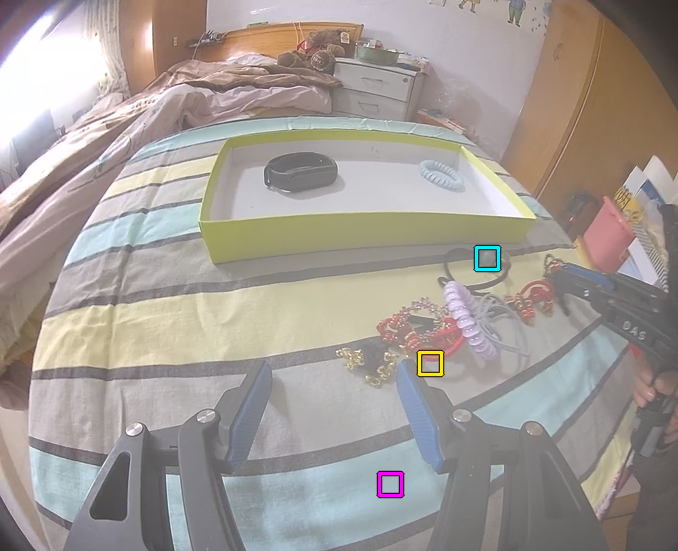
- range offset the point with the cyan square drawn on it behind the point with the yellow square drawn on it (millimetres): 43
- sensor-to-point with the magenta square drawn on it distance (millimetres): 95
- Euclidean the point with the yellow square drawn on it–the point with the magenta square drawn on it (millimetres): 69
